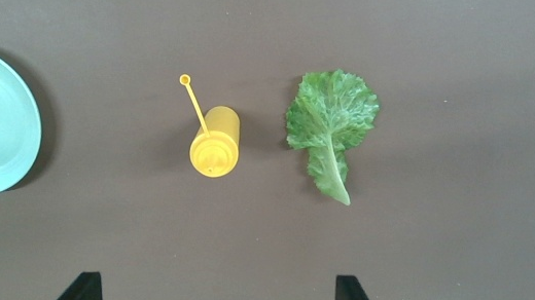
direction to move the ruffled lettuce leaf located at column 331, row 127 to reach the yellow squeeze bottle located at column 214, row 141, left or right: left
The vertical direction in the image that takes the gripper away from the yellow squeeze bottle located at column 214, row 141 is down.
